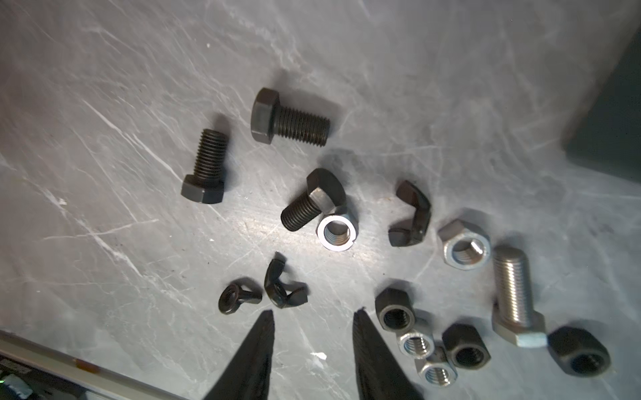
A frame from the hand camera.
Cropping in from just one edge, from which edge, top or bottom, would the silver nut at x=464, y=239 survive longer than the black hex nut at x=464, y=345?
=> bottom
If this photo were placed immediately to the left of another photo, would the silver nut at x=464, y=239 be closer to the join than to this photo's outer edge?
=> yes
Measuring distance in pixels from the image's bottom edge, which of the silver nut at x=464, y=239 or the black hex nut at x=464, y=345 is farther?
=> the silver nut
